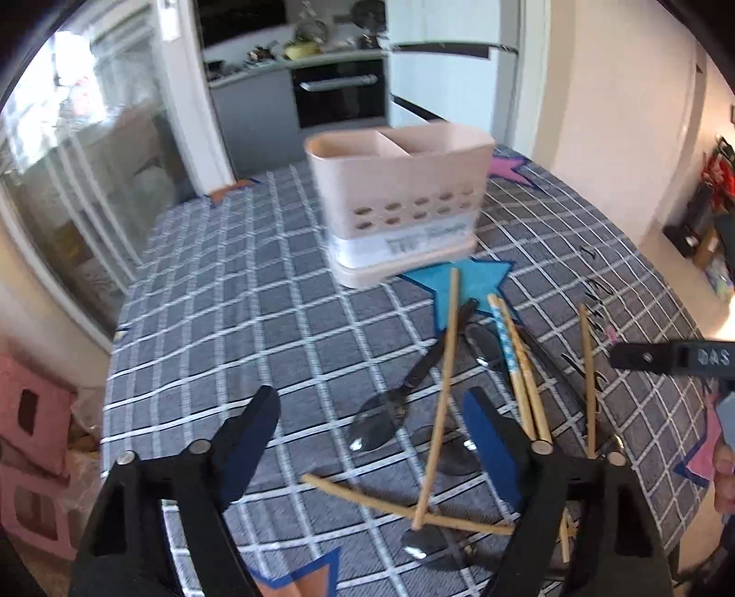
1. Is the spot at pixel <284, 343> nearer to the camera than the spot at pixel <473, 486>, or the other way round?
spot at pixel <473, 486>
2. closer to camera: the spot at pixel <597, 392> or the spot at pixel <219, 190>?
spot at pixel <597, 392>
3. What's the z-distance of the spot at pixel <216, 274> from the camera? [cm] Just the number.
30.0
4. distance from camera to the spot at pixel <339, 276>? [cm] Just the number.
27.4
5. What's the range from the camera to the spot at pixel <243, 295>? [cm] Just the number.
27.4
